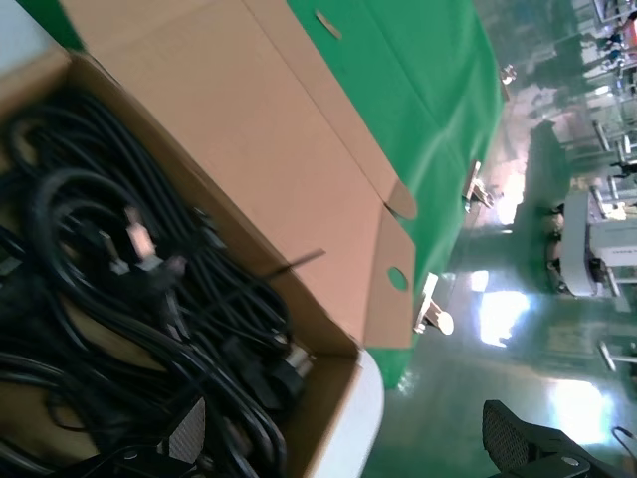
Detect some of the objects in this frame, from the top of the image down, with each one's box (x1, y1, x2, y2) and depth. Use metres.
- cardboard box: [0, 0, 414, 477], 0.251 m
- green cloth: [288, 0, 504, 387], 0.493 m
- white machine: [558, 187, 637, 297], 3.032 m

